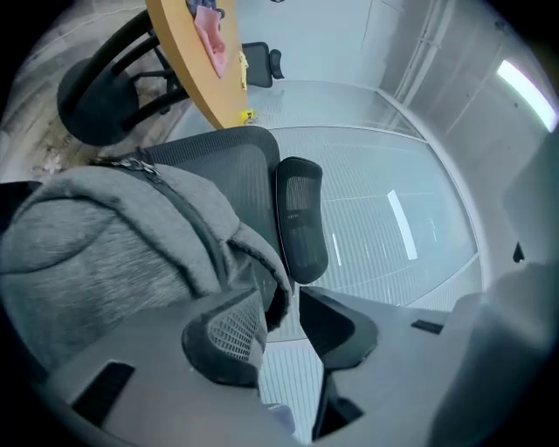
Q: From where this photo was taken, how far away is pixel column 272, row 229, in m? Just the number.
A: 0.348
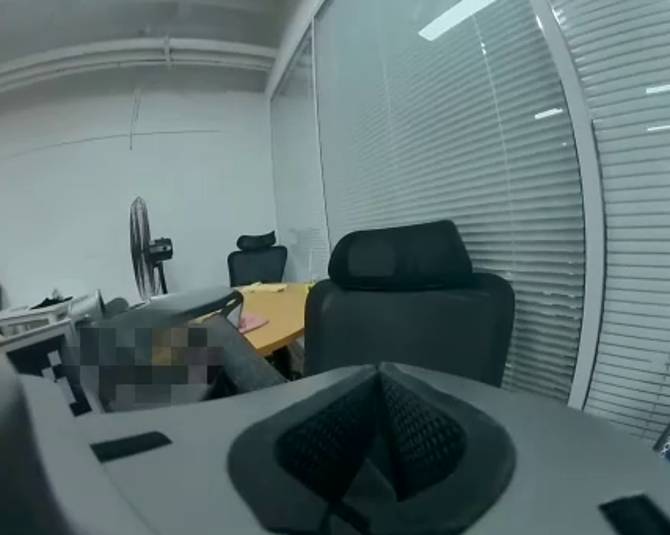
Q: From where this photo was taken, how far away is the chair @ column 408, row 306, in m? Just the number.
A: 0.538
